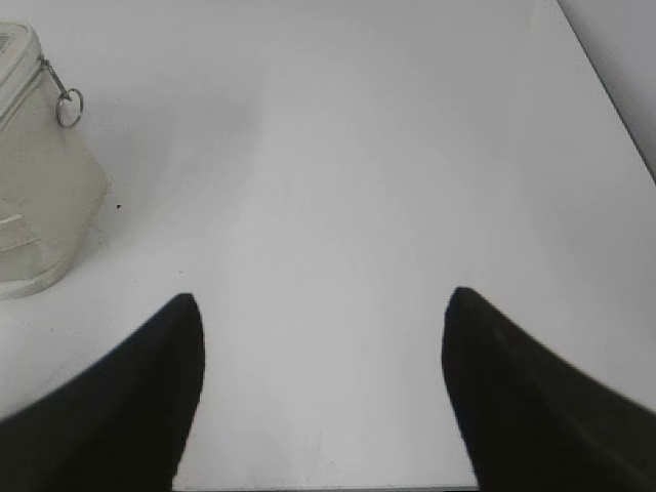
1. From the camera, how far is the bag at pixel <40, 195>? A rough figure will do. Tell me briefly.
The estimated depth of the bag at pixel <40, 195> from the camera is 33 cm.
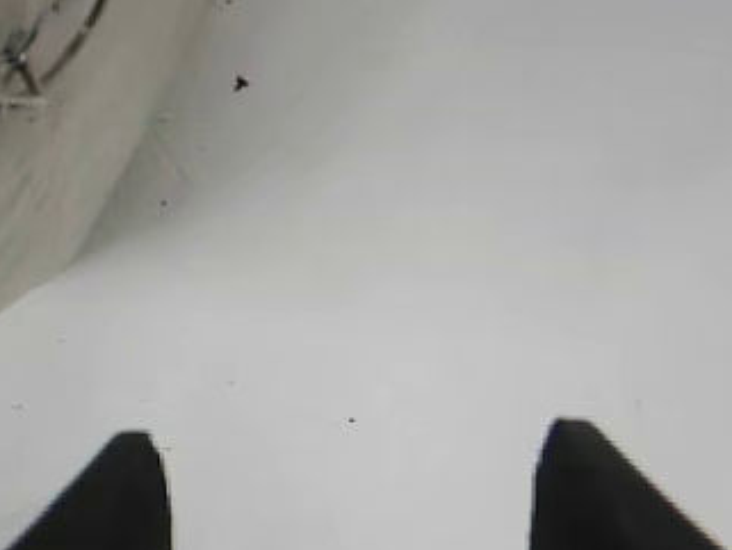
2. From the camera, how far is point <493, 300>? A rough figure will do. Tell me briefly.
The estimated depth of point <493, 300> from the camera is 26 cm.
